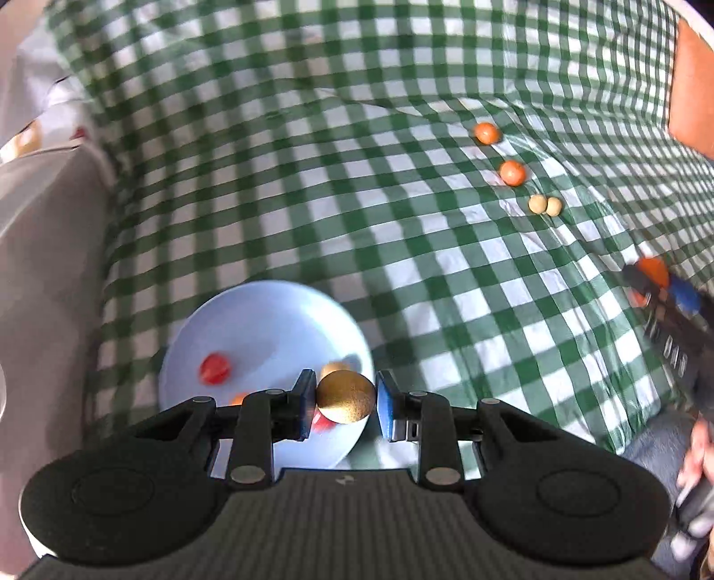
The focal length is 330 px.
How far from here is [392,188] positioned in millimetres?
408

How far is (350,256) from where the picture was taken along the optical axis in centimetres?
36.4

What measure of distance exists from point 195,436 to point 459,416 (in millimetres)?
75

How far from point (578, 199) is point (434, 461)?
492 mm

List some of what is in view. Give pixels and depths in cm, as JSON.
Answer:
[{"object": "tan fruit", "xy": [346, 397], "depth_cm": 13.1}]

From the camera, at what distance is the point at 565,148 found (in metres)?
0.454

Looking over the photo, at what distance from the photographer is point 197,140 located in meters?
0.454

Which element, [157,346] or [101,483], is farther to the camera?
[157,346]

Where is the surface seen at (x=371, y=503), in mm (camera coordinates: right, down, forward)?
(4, 38, 52)

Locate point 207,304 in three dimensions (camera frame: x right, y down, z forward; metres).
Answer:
(-0.140, 0.007, 0.309)

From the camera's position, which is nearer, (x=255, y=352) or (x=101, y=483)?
(x=101, y=483)

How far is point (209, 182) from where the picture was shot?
0.427 meters

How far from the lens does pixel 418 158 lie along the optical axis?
0.436 meters

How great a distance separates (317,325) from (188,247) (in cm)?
19.8

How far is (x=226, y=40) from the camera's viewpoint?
360 millimetres

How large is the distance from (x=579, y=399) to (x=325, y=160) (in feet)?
1.421

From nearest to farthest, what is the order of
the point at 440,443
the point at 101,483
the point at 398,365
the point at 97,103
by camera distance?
1. the point at 101,483
2. the point at 440,443
3. the point at 398,365
4. the point at 97,103

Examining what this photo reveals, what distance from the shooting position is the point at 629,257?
34.8cm
